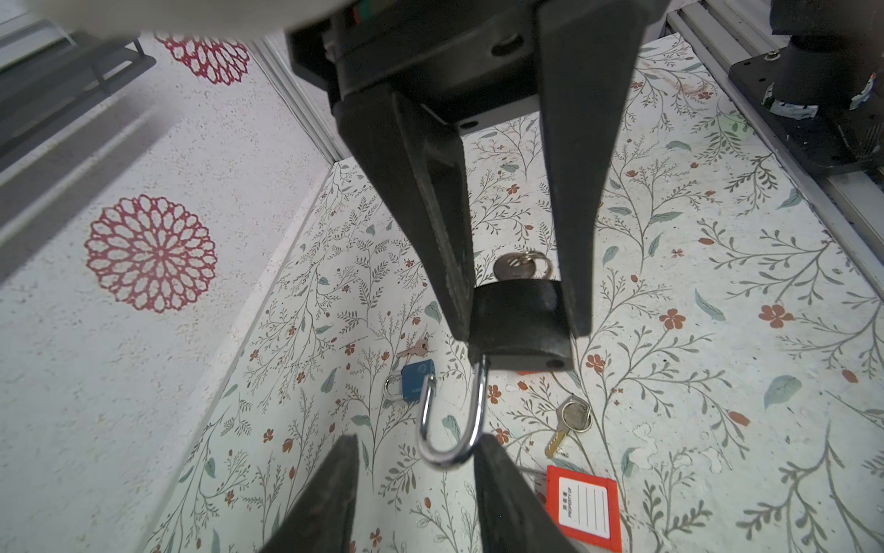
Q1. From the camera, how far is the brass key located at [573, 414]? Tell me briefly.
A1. Maybe 26.0 cm.

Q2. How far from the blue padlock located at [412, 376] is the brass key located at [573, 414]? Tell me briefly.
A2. It comes to 15.7 cm.

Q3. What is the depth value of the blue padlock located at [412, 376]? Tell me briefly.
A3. Depth: 33.5 cm.

